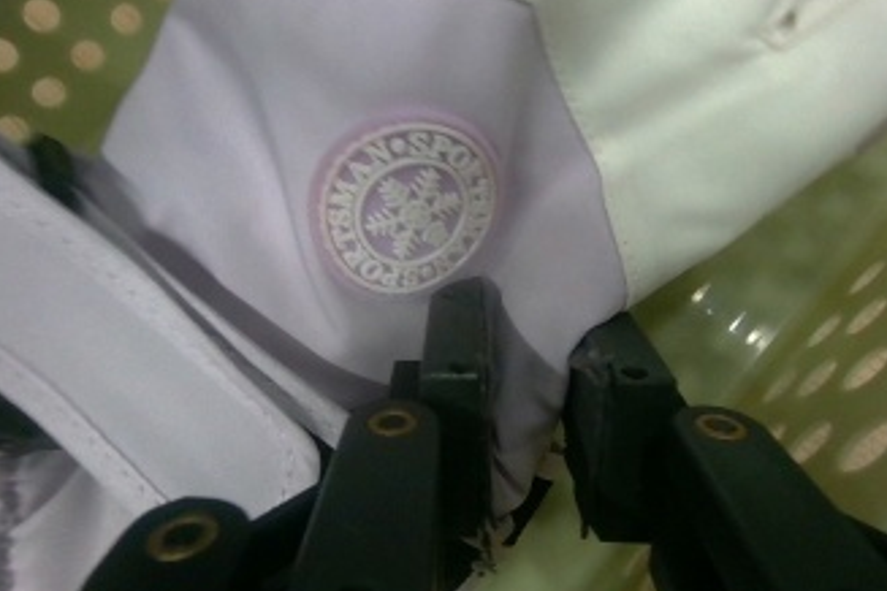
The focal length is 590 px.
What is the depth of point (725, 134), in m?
0.083
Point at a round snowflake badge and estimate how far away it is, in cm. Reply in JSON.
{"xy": [421, 164], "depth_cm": 8.8}
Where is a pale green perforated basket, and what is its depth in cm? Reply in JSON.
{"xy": [777, 345], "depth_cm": 13.7}
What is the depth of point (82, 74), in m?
0.170
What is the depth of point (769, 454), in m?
0.064
